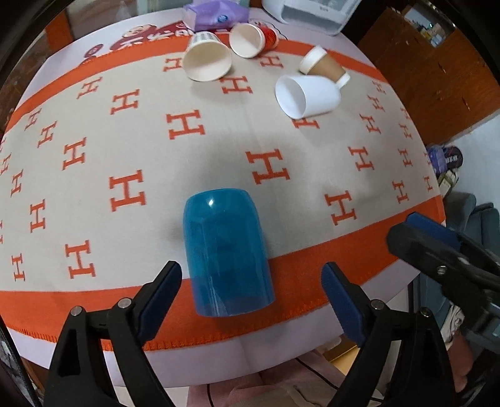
estimated width of the blue cup - 0.069 m
true distance the blue cup seen at (226, 254) to the orange-edged cloth seen at (125, 131) - 0.214 m
farther from lens, the blue cup or the orange-edged cloth - the orange-edged cloth
